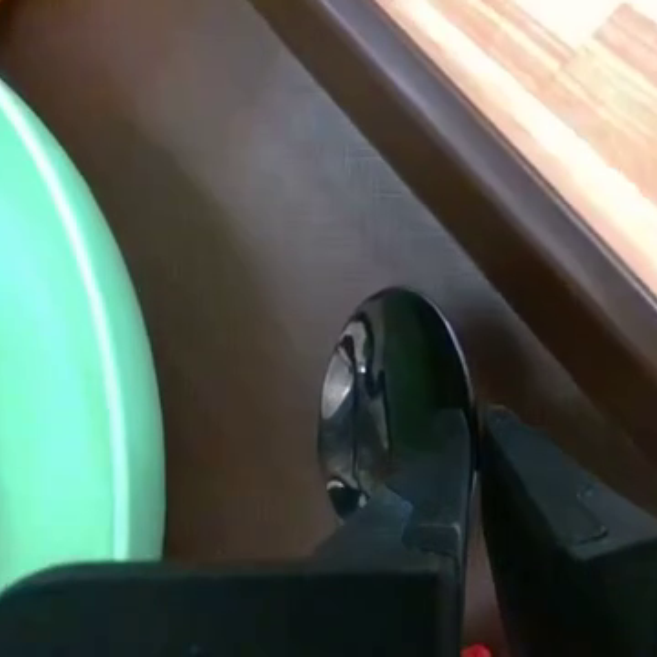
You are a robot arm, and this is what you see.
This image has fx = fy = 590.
1. How far sideways must you move the gripper to be aligned with the metal spoon at (x=387, y=395)? (Unit: metres)
0.015 metres to the left
2. How far does the hand need to go straight ahead to be even with the metal spoon at (x=387, y=395)? (Unit: metres)
0.015 metres
